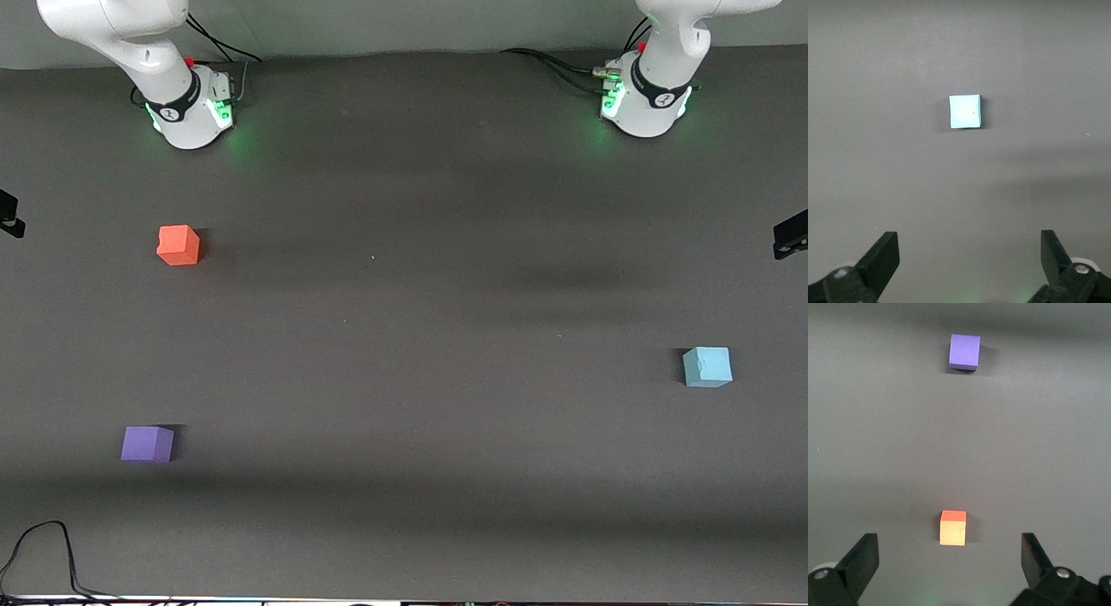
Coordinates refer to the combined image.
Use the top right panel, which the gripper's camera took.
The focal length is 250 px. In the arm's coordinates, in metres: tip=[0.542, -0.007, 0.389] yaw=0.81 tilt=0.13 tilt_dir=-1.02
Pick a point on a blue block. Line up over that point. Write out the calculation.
Blue block: pixel (965, 111)
Spot straight below the gripper: (987, 145)
Offset right in the picture: about -0.041 m
Offset up in the picture: about 0.076 m
Picture right, in the arm's axes = (cos(yaw), sin(yaw)) = (cos(0.81), sin(0.81)) = (0.689, 0.724)
Picture up, in the arm's axes = (-sin(yaw), cos(yaw)) = (-0.724, 0.689)
Move = offset right * picture right + offset up * picture up = -0.041 * (0.689, 0.724) + 0.076 * (-0.724, 0.689) = (-0.083, 0.023) m
New position = tip + move = (0.542, -0.007) + (-0.083, 0.023) = (0.459, 0.016) m
Distance to move = sqrt((-0.083)^2 + 0.023^2) = 0.086 m
Lined up before the move (within 0.02 m)? 0.086 >= 0.02, so no
